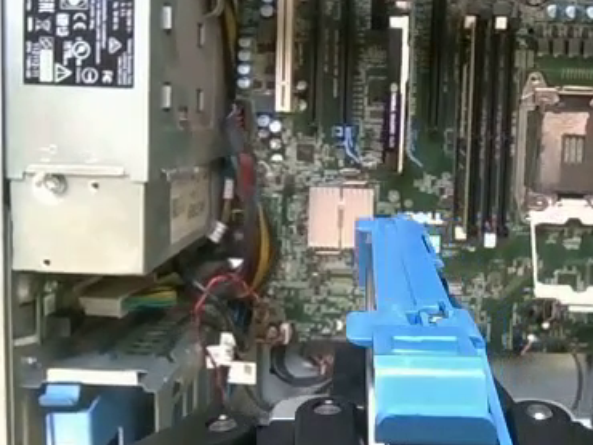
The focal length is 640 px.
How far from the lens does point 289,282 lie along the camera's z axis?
1.509ft

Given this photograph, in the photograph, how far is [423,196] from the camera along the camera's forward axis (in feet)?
1.439

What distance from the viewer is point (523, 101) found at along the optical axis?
41.8 cm

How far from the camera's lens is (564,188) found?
42.4cm

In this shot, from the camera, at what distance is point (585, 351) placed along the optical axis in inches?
17.47

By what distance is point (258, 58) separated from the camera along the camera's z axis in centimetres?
43.3

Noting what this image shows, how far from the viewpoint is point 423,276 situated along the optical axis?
0.173 metres

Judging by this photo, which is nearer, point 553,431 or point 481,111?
point 553,431

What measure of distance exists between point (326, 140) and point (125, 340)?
18.2 cm

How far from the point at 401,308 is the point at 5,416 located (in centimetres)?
25.4

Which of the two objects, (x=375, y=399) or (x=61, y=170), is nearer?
(x=375, y=399)

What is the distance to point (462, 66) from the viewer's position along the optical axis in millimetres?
418

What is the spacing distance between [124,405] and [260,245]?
113 millimetres

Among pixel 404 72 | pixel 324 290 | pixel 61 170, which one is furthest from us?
pixel 324 290

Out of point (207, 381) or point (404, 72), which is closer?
point (404, 72)

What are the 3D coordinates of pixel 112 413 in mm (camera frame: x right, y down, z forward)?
(-96, 101, 353)

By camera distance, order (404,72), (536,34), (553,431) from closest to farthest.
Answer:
(553,431) < (404,72) < (536,34)

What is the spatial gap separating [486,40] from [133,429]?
1.061 feet

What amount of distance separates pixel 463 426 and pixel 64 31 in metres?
0.265

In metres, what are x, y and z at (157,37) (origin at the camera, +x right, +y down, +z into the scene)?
(-0.066, -0.089, 0.306)

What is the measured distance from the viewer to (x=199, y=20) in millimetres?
372

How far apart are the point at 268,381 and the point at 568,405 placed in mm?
222

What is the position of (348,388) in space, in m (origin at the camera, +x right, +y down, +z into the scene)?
(0.011, 0.033, 0.130)
